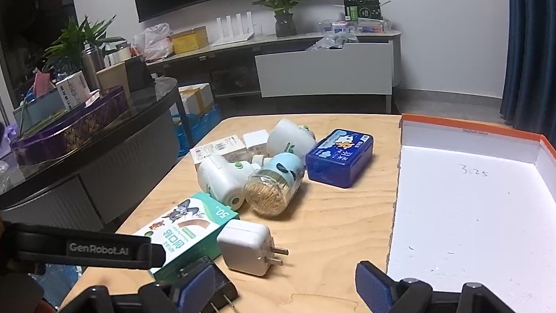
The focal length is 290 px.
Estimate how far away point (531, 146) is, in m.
0.300
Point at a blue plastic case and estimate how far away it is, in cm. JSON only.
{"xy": [338, 160], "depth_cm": 32.0}
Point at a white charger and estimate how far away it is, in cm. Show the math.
Location: (247, 243)
Opposite edges: (217, 239), (275, 254)
Size in pixels = sqrt((275 - 217)^2 + (254 - 239)^2) = 60 px
True size: about 5.0 cm
Distance from the camera = focal length * true size / size in pixels = 290 * 5.0 / 60 = 24.2 cm
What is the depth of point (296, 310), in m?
0.214
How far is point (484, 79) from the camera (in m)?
1.320
